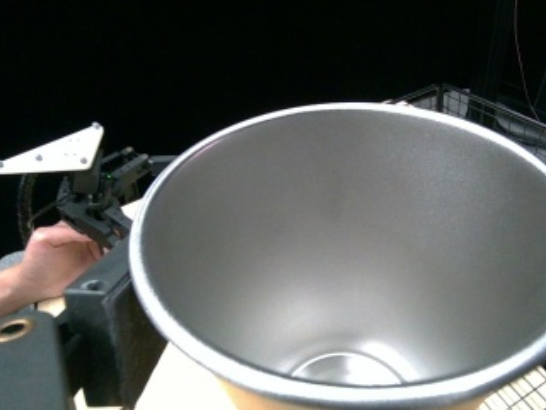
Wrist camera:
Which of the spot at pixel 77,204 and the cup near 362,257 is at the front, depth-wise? The cup near 362,257
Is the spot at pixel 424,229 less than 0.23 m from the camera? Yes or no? Yes
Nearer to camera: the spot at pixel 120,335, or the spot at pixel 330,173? The spot at pixel 120,335
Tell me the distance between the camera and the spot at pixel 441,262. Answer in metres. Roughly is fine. 0.10 m
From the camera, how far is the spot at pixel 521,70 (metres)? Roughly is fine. 1.40 m
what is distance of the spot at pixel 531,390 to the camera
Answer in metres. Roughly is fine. 0.26 m
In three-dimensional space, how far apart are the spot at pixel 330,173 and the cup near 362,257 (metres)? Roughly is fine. 0.03 m
